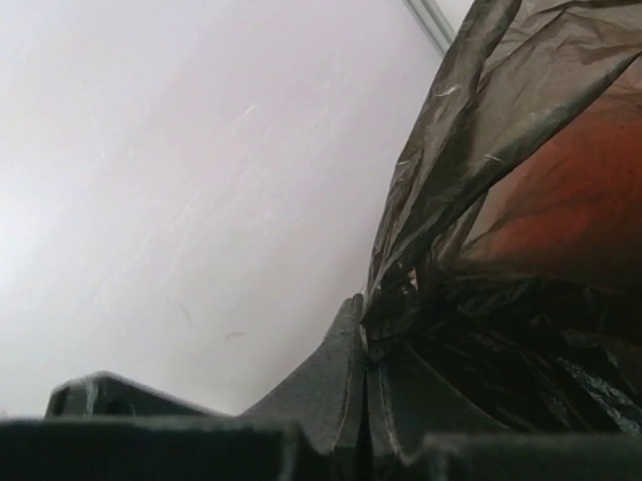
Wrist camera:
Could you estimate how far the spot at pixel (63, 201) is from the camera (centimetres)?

75.4

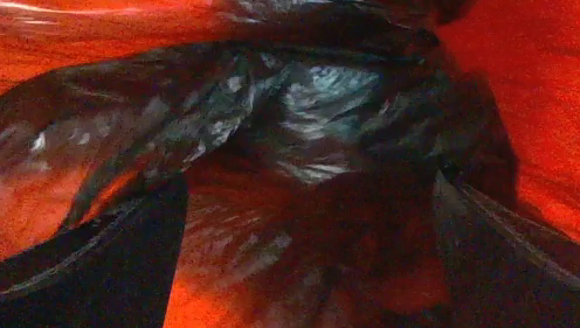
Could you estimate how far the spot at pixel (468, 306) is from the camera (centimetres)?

11.8

